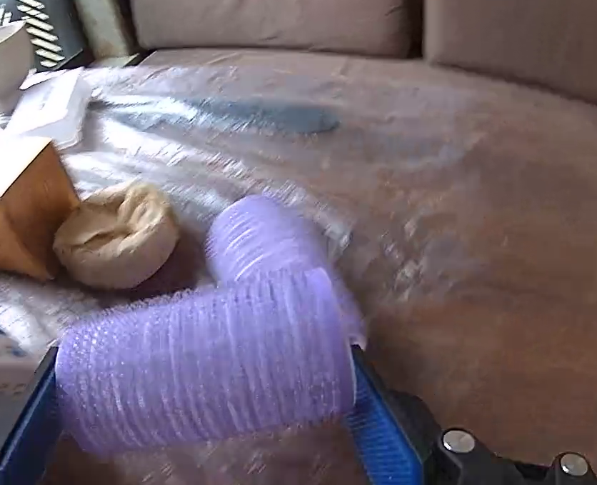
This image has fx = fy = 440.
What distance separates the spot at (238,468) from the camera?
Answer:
approx. 136 mm
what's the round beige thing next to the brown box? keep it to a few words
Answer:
a rolled-up bundle, maybe fabric
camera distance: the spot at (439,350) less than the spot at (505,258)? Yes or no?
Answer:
yes
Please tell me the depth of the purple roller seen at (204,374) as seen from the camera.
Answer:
approx. 92 mm
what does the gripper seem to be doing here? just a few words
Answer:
picking up a hair roller
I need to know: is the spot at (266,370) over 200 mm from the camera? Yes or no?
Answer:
no
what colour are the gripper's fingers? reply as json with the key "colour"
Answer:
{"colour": "blue"}
